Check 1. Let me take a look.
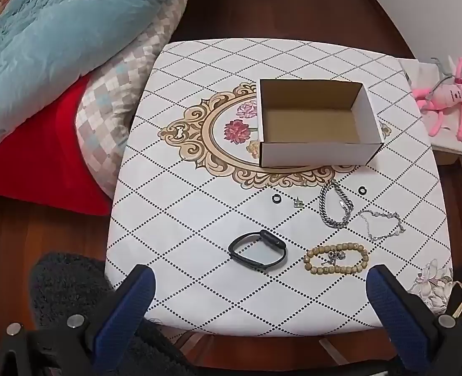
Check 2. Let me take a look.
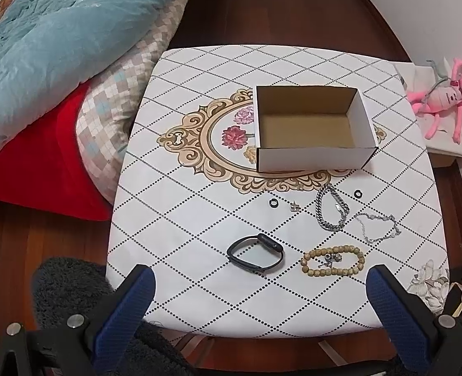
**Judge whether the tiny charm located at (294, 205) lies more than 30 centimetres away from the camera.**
Yes.

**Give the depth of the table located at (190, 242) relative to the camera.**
36.2 centimetres.

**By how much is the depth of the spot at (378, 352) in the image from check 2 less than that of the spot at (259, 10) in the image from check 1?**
63.5 centimetres.

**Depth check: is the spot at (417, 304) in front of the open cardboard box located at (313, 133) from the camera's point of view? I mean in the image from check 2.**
Yes.

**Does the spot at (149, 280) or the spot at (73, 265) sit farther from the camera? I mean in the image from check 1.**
The spot at (73, 265).

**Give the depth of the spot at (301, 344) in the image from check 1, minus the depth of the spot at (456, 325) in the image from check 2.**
59.6 centimetres.

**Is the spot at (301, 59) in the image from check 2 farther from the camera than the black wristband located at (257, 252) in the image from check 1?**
Yes.

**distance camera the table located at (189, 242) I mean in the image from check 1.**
35.3 centimetres.

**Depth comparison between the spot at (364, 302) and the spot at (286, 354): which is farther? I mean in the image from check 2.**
The spot at (286, 354).

